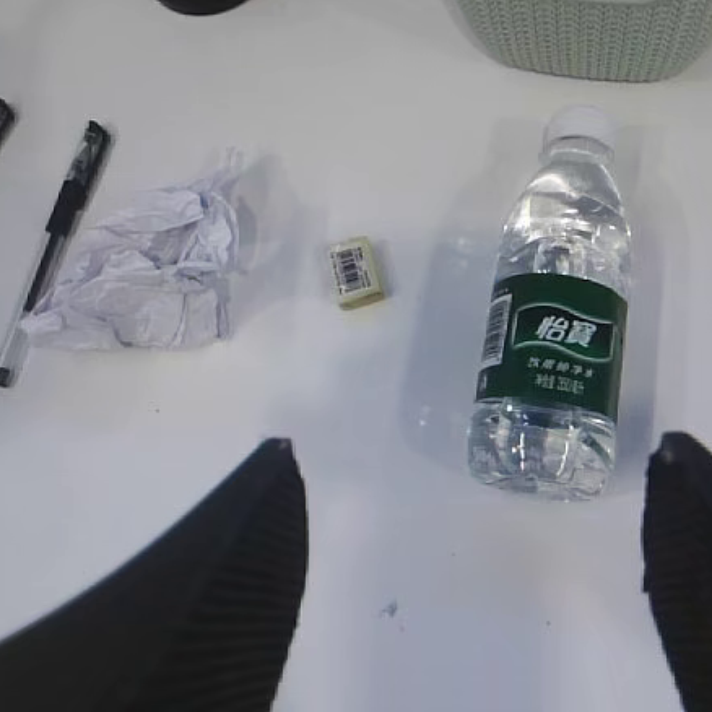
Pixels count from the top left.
<question>In this gripper-camera view, which is closer to the fingertips: the bottle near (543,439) or the basket near (600,5)?
A: the basket
B: the bottle</question>
<answer>B: the bottle</answer>
<question>Is the green label right of the claw?
A: No
B: Yes</question>
<answer>B: Yes</answer>
<question>Assuming the fingertips can cover 0.49m in a straight line, is the small eraser close enough for them to reach?
A: No
B: Yes</question>
<answer>B: Yes</answer>
<question>For the basket near (600,5) to reach the green label, which vertical direction in the image does it need to move?
A: up
B: down</question>
<answer>B: down</answer>
